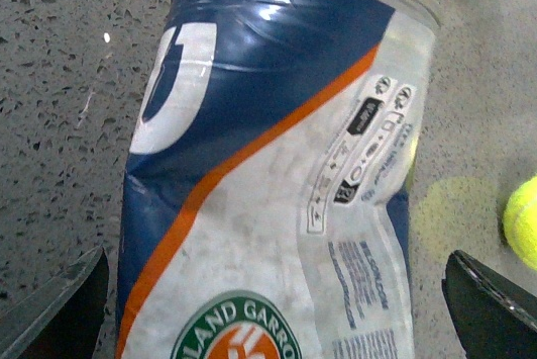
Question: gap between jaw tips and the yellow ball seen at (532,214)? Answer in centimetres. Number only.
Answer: 22.2

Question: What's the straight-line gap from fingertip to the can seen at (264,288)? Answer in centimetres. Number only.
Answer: 1.9

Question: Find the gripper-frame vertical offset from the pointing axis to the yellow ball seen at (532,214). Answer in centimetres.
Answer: 7.5 down

